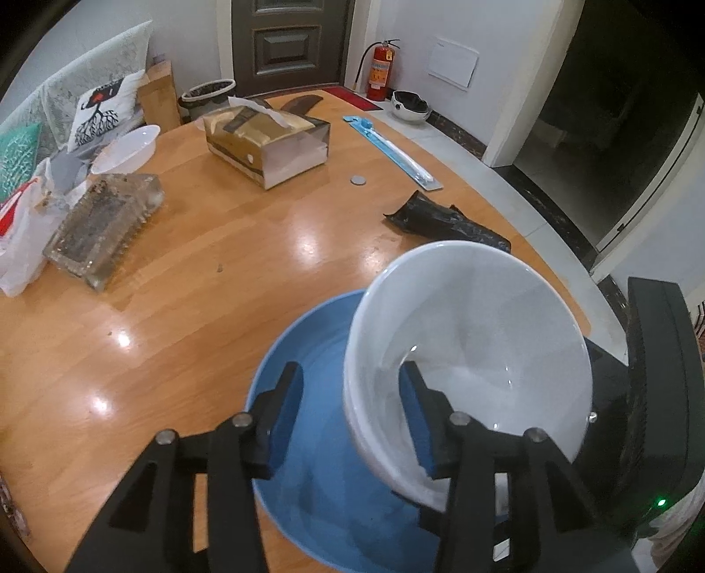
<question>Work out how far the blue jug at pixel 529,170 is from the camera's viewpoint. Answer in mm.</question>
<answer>I can't find the blue jug in this picture.</answer>
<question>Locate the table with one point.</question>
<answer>198,309</answer>
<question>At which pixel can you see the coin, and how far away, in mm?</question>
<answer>358,180, 315 millimeters</answer>
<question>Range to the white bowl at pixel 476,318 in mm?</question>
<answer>Maybe 141 millimeters.</answer>
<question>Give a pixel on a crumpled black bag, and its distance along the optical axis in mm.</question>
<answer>445,223, 249 millimeters</answer>
